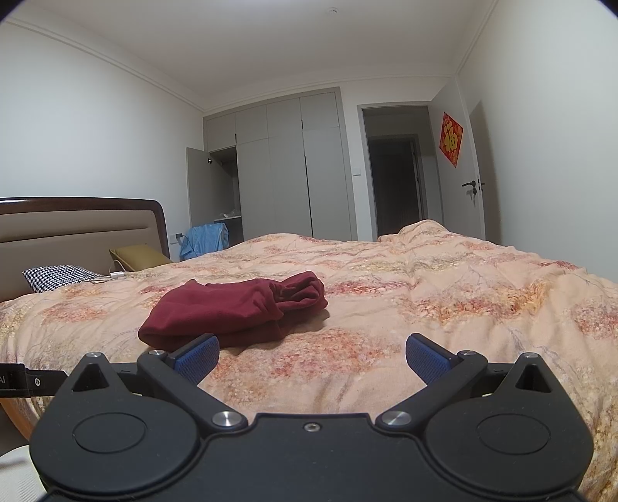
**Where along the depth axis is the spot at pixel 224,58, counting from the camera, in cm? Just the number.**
241.2

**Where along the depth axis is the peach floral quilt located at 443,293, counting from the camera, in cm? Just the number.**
46.7

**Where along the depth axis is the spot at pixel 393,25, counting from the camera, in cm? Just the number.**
199.1

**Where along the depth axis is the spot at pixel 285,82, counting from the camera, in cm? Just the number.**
306.3

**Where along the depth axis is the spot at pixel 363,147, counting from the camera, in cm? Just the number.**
305.2

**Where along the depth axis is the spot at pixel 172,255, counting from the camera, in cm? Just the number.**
276.8

